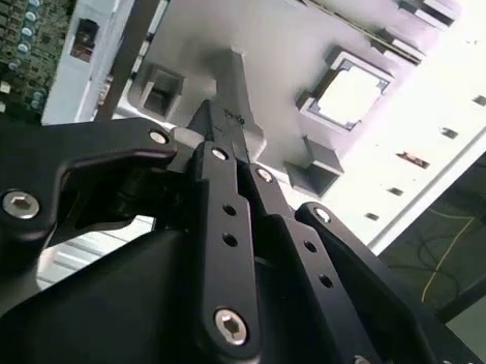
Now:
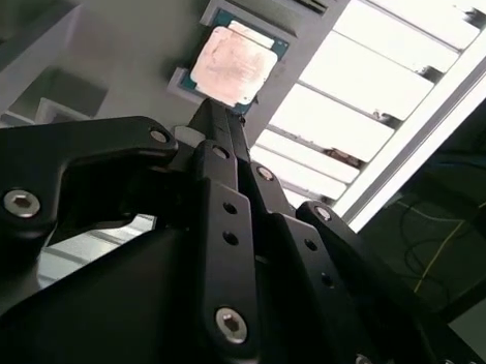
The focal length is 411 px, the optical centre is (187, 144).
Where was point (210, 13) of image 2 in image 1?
[338, 62]
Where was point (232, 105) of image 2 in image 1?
[343, 124]
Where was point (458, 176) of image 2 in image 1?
[469, 176]
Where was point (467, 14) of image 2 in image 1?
out of view
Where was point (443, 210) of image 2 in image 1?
[454, 207]
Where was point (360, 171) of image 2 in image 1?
[424, 170]
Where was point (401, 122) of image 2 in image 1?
[456, 134]
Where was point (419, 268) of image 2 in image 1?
[432, 261]
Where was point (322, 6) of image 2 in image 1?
[417, 60]
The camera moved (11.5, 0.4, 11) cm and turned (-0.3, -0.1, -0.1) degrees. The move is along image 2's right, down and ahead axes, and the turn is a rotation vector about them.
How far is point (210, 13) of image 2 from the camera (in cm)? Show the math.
Match in image 1: (338, 62)
Lens distortion: small
With the camera's turn undone = (338, 62) rotated by (0.3, 0.1, 0.1) degrees = (339, 60)
Disparity in x = 339 − 210 = 129 px
Pixels from centre = 339 − 187 = 152 px
Depth = (focal length × move right − pixels from centre × move ahead) / disparity = (411 × 11.5 − 152 × 11) / 129 = (4726.5 − 1672) / 129 = 3054.5 / 129 = 23.7 cm
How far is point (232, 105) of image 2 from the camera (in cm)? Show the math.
Match in image 1: (343, 124)
Lens distortion: small
With the camera's turn undone = (343, 124) rotated by (0.3, 0.1, 0.1) degrees = (344, 122)
Disparity in x = 344 − 232 = 112 px
Pixels from centre = 344 − 187 = 157 px
Depth = (focal length × move right − pixels from centre × move ahead) / disparity = (411 × 11.5 − 157 × 11) / 112 = (4726.5 − 1727) / 112 = 2999.5 / 112 = 26.8 cm
